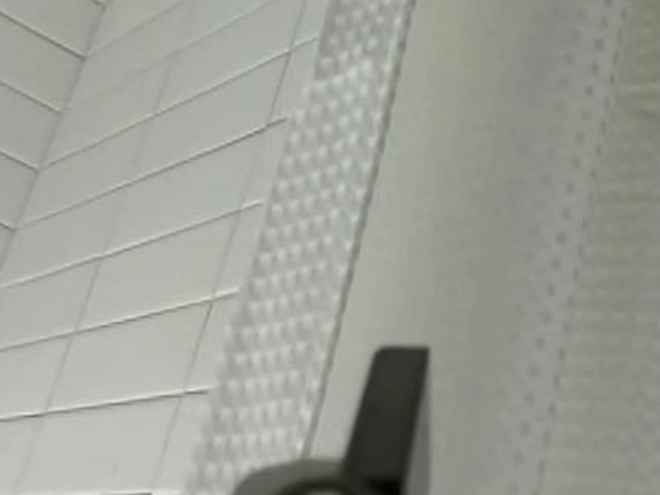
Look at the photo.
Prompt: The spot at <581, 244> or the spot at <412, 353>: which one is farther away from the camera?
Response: The spot at <581, 244>.

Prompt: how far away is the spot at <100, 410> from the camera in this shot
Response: 93.1 cm.

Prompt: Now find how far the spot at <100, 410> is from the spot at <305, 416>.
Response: 59.4 cm.

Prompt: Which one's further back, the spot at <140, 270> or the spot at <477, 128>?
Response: The spot at <140, 270>.

